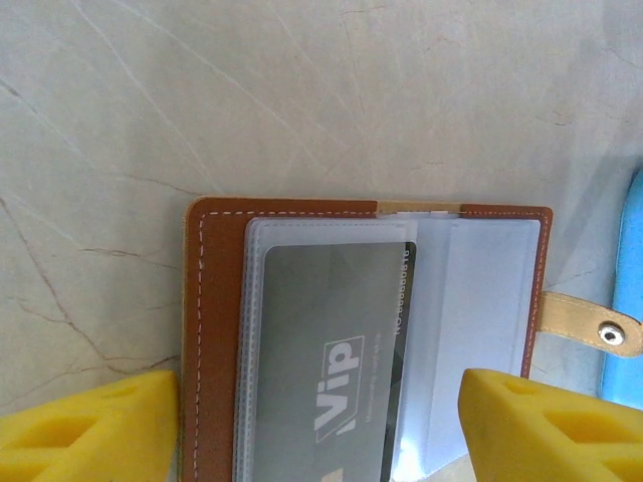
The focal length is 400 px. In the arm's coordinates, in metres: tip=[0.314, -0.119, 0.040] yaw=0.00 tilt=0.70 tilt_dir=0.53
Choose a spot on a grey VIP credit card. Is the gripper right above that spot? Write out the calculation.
Grey VIP credit card: pixel (327, 351)
Going straight down, the gripper lands at: (290, 372)
Offset right in the image ≈ 0.012 m
Offset up in the image ≈ 0.003 m
Image right, in the arm's axes = (cos(yaw), sin(yaw)) = (cos(0.00), sin(0.00)) = (1.000, 0.000)
Image up, in the arm's axes = (-sin(yaw), cos(yaw)) = (0.000, 1.000)
Move = offset right * image right + offset up * image up = 0.012 * (1.000, 0.000) + 0.003 * (0.000, 1.000) = (0.012, 0.003) m
Goal = tip + move = (0.314, -0.119) + (0.012, 0.003) = (0.326, -0.116) m
Length of the move = sqrt(0.012^2 + 0.003^2) = 0.012 m
Lined up (within 0.02 m)? 0.012 < 0.02, so yes
